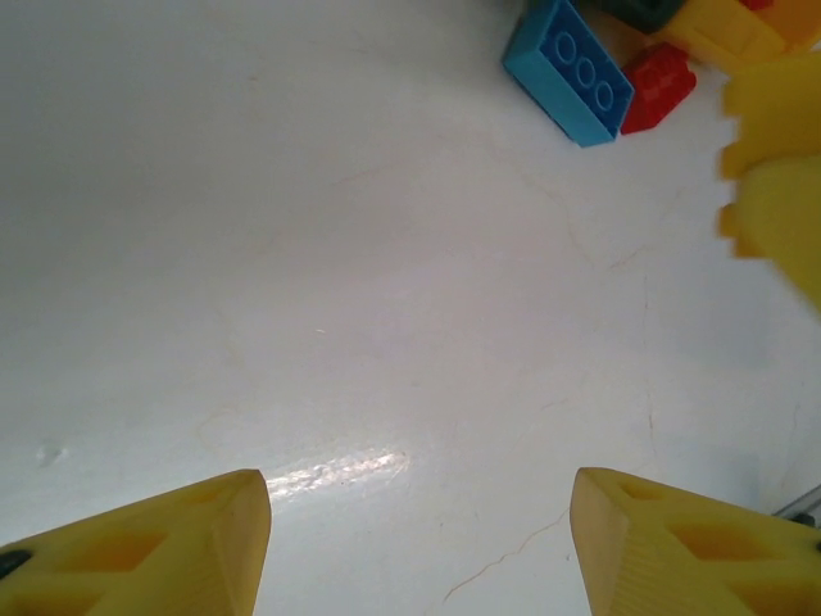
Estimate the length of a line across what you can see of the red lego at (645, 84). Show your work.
Real size ≈ 3.5 cm
Opposite edges: (626, 64), (670, 111)
Apparent size = √((670 − 626)² + (111 − 64)²) = 64 px
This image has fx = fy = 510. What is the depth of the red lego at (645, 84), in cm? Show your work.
Distance from the camera = focal length × real size / apparent size = 510 × 3.5 / 64 = 27.9 cm
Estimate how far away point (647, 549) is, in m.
0.065
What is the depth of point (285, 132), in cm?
17.5
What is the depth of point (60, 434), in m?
0.145
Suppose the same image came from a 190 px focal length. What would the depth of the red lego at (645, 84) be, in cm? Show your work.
Distance from the camera = focal length × real size / apparent size = 190 × 3.5 / 64 = 10.4 cm
